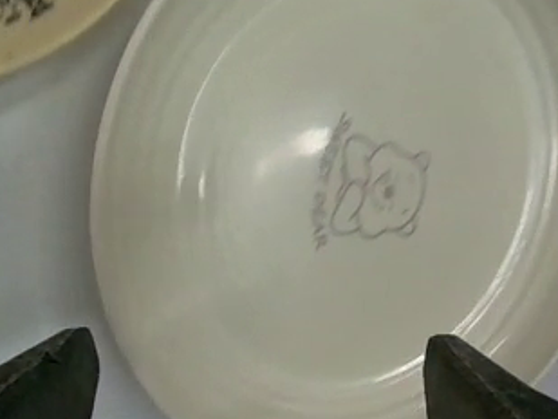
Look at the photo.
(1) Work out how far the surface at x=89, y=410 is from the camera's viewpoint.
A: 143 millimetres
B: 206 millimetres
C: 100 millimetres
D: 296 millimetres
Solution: A: 143 millimetres
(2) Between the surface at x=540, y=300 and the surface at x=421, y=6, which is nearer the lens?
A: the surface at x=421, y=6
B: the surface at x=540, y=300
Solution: A: the surface at x=421, y=6
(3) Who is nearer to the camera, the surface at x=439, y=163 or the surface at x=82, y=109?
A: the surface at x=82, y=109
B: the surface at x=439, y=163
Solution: A: the surface at x=82, y=109
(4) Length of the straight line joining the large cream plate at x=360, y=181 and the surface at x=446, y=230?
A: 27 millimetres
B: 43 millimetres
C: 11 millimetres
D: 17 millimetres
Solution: B: 43 millimetres
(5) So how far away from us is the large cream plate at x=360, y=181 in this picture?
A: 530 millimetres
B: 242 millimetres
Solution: B: 242 millimetres
